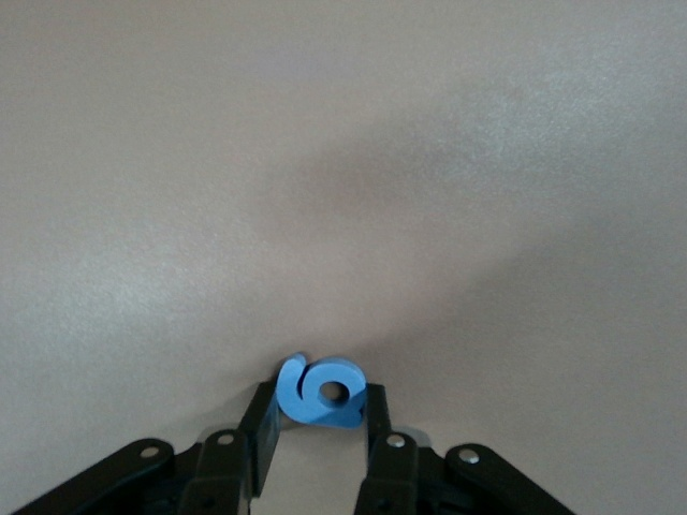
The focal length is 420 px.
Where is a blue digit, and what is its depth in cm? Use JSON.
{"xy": [302, 399], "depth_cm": 15.1}
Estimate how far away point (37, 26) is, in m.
0.149
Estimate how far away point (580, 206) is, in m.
0.158
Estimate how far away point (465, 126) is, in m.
0.155
